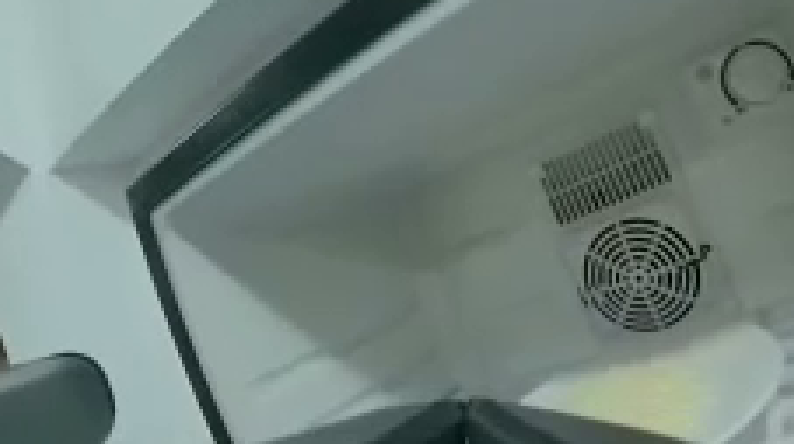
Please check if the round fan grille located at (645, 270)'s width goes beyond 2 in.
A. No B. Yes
B.
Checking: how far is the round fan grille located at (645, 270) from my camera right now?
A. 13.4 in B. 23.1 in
A.
